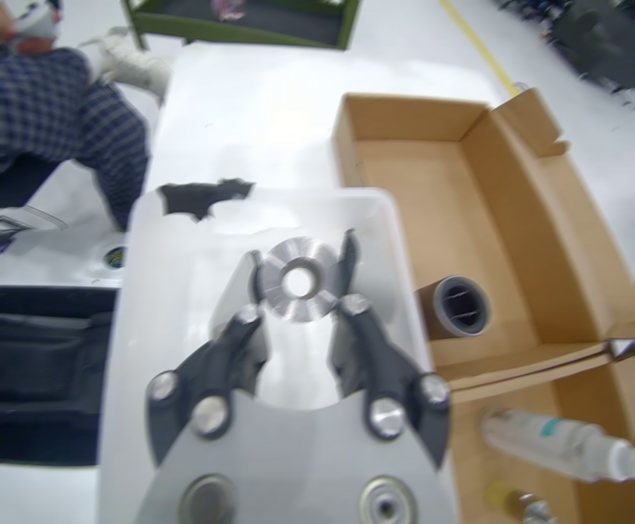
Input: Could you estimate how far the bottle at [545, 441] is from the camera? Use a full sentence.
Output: Looking through the camera, the bottle at [545, 441] is about 15.4cm away.
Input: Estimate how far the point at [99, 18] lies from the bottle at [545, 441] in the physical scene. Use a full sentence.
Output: The real-world distance between the bottle at [545, 441] and the point at [99, 18] is approximately 243.9cm.
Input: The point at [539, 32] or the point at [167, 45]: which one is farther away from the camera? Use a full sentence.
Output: Of the point at [539, 32] and the point at [167, 45], the one with the larger depth is the point at [539, 32].
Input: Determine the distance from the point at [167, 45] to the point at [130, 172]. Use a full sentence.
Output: The segment joining the point at [167, 45] and the point at [130, 172] has a length of 115.3cm.
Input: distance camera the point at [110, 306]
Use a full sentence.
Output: In this image, the depth of the point at [110, 306] is roughly 49.1cm.
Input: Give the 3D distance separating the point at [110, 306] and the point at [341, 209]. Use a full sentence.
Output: The 3D distance between the point at [110, 306] and the point at [341, 209] comes to 55.3cm.
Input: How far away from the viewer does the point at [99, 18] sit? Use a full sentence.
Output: The estimated depth of the point at [99, 18] from the camera is 128.4cm.
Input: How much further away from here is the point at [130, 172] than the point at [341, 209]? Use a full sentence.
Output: The difference in camera distance, the point at [130, 172] minus the point at [341, 209], is 31.8cm.
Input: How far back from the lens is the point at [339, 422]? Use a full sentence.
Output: The camera is separated from the point at [339, 422] by 5.7cm.
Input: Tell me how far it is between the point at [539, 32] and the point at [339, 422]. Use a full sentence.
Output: The distance separating the point at [539, 32] and the point at [339, 422] is roughly 424.5cm.
